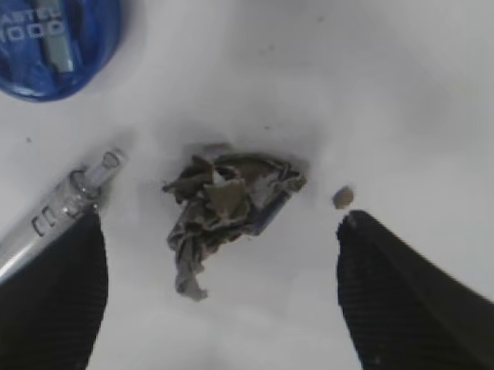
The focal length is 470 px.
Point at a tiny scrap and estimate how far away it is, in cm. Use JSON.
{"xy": [232, 194], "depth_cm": 12.1}
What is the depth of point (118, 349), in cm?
16.7
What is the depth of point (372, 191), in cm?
13.8
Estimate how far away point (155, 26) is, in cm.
12.1
